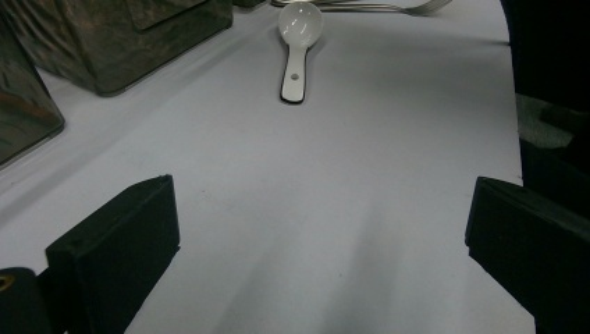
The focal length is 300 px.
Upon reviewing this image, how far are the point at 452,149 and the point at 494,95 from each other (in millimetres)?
96

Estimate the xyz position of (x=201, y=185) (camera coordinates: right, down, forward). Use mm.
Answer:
(-51, 10, 162)

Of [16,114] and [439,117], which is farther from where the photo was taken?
[439,117]

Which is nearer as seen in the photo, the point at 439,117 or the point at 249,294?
the point at 249,294

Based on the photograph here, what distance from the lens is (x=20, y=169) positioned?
0.157m

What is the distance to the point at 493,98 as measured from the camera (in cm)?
25.2

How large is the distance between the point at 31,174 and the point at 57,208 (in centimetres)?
2.9

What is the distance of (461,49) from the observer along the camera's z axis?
31.0cm

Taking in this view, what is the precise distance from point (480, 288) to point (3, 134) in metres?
0.244

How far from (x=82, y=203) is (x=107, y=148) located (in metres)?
0.039

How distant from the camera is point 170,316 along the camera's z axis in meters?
0.119

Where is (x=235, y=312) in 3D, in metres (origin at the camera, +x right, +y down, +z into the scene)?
(-0.024, 0.059, 0.123)

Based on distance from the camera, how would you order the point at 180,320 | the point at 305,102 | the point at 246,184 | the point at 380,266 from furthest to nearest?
the point at 305,102
the point at 246,184
the point at 380,266
the point at 180,320

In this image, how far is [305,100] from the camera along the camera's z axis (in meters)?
0.222

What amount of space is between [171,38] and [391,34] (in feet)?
0.717

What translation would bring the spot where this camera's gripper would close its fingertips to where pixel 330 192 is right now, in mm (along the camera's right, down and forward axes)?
(10, 7, 55)

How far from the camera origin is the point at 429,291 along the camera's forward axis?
137 mm

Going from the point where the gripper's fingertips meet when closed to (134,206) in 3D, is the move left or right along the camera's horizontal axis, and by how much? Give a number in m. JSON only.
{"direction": "left", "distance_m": 0.046}

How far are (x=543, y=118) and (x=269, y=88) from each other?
1342mm

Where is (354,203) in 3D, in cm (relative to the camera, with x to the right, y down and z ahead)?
(3.2, 2.0, 16.5)

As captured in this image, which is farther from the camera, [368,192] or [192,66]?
[192,66]

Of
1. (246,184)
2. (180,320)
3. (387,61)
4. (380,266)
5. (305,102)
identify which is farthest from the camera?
(387,61)

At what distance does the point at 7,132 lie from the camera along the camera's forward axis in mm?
152

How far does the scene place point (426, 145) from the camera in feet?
0.668

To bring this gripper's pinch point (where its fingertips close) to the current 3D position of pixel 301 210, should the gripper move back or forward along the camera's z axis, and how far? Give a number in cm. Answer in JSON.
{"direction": "forward", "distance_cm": 4.5}

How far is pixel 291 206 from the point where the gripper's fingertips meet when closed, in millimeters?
49

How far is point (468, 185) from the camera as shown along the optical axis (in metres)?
0.183
